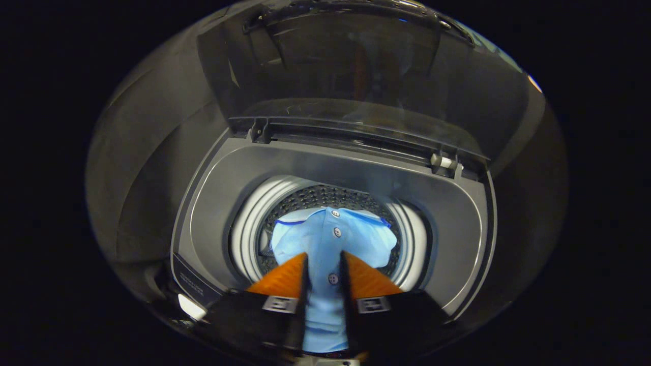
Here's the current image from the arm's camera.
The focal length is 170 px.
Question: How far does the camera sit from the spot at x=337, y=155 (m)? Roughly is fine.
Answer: Roughly 0.19 m

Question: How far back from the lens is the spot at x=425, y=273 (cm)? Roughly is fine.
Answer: Roughly 18 cm

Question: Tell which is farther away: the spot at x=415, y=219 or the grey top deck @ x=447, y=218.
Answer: The spot at x=415, y=219

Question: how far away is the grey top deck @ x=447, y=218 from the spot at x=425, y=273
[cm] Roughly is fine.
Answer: Roughly 9 cm

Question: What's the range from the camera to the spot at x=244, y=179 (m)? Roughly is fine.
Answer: Roughly 0.23 m

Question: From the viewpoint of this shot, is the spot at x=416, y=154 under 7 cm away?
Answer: No

